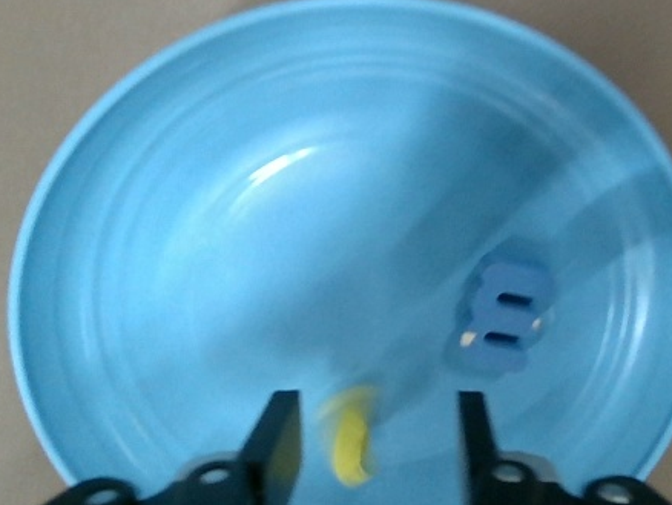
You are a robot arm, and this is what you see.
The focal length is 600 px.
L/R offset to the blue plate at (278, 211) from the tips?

left 3.0 cm

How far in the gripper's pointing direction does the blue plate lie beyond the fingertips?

1.9 cm

